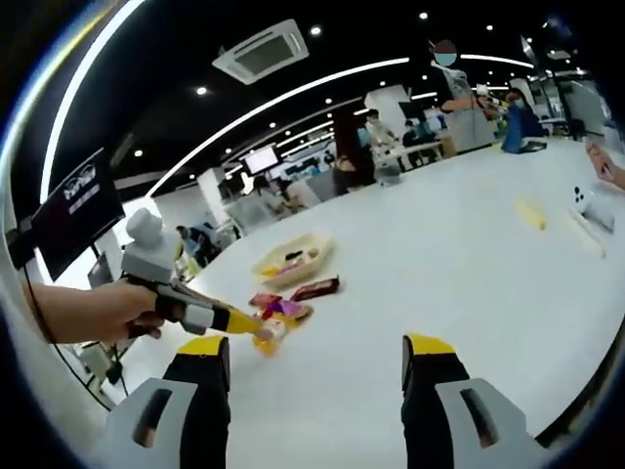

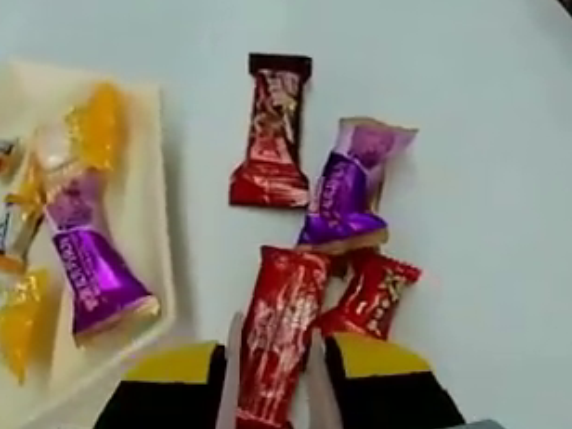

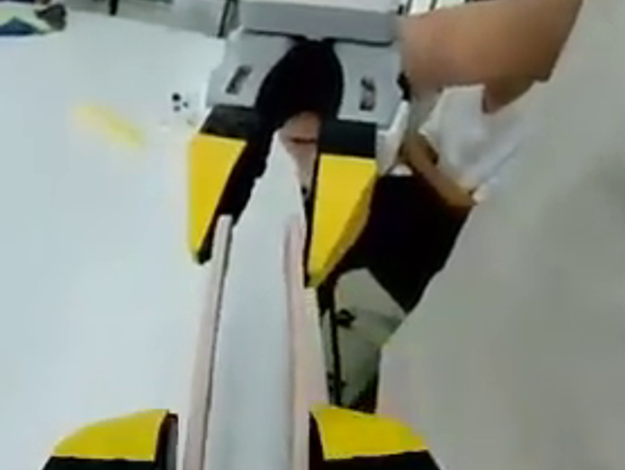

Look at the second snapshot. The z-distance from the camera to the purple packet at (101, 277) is 0.15 m.
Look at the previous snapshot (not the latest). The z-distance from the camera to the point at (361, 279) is 0.16 m.
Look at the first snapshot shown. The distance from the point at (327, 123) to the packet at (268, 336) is 5.70 m.
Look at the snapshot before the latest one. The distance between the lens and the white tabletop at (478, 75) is 0.24 m.
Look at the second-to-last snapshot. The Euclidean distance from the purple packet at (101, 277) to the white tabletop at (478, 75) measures 0.25 m.
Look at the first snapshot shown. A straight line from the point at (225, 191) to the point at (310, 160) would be 2.24 m long.
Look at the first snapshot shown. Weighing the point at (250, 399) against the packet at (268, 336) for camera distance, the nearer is the point at (250, 399).
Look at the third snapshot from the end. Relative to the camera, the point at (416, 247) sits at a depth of 0.34 m.
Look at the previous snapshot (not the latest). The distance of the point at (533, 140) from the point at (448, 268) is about 0.11 m.
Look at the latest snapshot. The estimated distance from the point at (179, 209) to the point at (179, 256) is 0.09 m.
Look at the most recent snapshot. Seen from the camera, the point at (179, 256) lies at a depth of 0.43 m.
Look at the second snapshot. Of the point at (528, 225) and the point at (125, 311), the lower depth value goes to the point at (125, 311).
